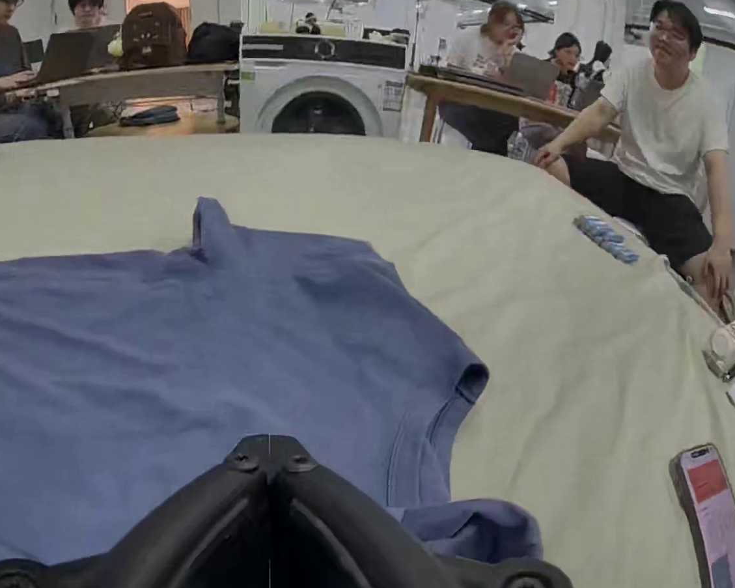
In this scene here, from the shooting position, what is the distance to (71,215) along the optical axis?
376 millimetres

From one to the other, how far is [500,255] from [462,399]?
25.8 cm

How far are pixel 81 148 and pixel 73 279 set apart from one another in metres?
0.655

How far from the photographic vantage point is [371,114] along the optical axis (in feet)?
4.054

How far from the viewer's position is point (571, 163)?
1160 millimetres

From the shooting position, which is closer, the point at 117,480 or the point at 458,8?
the point at 117,480

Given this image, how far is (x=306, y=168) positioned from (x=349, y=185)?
10.8cm

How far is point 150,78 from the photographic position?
3.234ft

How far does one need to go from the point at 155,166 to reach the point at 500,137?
1.949m

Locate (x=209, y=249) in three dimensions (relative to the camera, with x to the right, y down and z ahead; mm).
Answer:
(-144, -42, 317)

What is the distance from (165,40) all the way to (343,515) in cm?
141.8

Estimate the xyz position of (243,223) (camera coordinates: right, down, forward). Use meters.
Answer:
(-0.147, -0.085, 0.420)

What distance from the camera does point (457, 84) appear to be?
117.3cm

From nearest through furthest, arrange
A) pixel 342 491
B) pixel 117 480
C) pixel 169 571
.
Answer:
pixel 169 571
pixel 342 491
pixel 117 480

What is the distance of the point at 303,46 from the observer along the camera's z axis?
105.0 centimetres

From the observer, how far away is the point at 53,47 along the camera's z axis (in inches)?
30.45

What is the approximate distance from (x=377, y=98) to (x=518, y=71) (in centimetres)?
82.4

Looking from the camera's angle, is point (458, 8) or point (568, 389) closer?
point (568, 389)

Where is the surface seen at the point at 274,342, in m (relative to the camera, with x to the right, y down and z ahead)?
(-0.071, 0.038, 0.278)

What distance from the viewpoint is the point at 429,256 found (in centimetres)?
42.3

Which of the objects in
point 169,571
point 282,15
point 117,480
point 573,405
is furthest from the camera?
point 282,15

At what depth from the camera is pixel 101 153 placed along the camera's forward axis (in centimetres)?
63.0

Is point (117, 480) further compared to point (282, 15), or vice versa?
point (282, 15)
